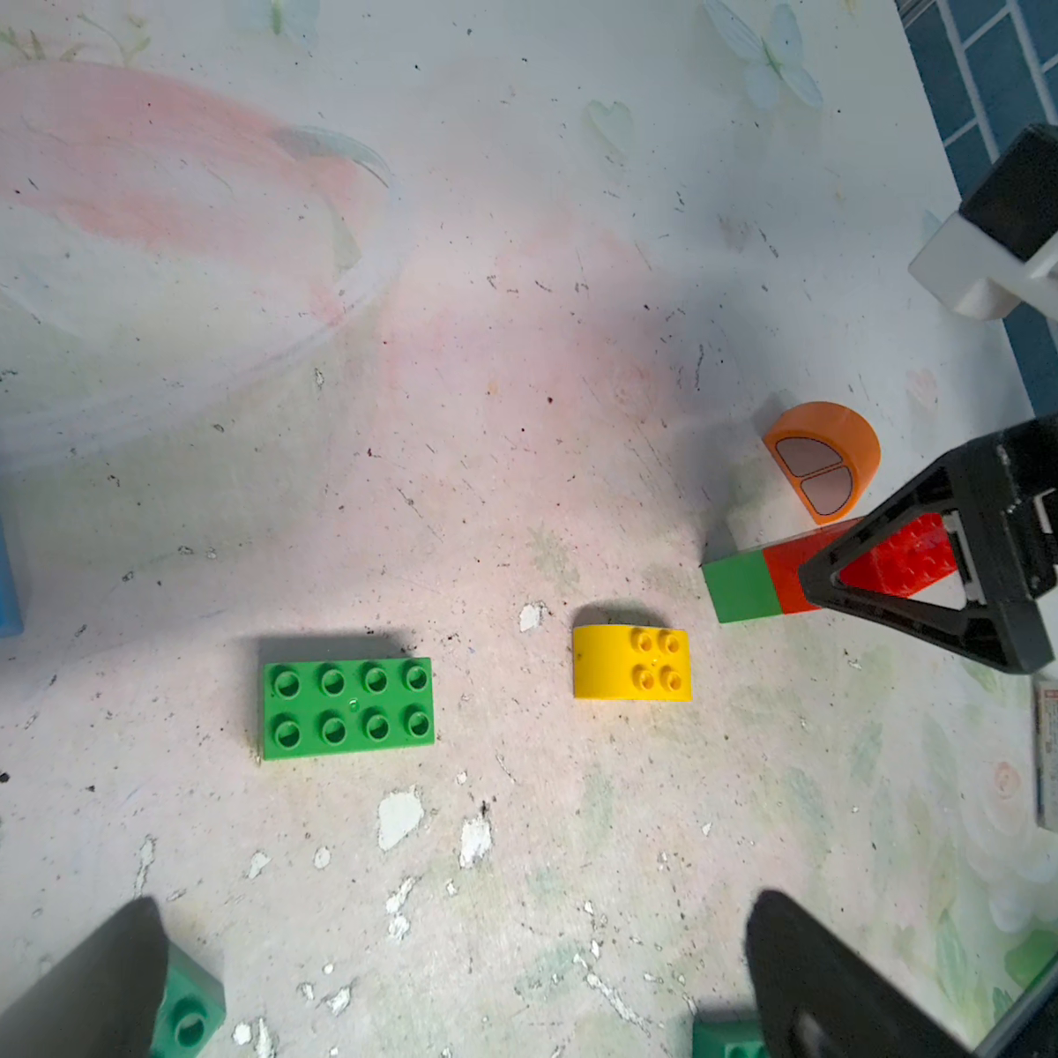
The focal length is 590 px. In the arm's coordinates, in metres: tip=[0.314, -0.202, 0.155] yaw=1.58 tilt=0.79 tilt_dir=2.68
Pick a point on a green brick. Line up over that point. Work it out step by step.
Green brick: at (336, 707)
Where the gripper would land: (298, 791)
Offset right in the image ≈ 0.008 m
Offset up in the image ≈ 0.028 m
Image right, in the arm's axes = (cos(yaw), sin(yaw)) = (cos(1.58), sin(1.58)) = (-0.009, 1.000)
Image up, in the arm's axes = (-sin(yaw), cos(yaw)) = (-1.000, -0.009)
Move = offset right · image right + offset up · image up = 0.008 · (-0.009, 1.000) + 0.028 · (-1.000, -0.009) = (-0.028, 0.008) m
Goal = tip + move = (0.314, -0.202) + (-0.028, 0.008) = (0.286, -0.194) m
Length of the move = √((-0.028)² + 0.008²) = 0.029 m
Lined up already (within 0.02 m)? 0.029 ≥ 0.02, so no
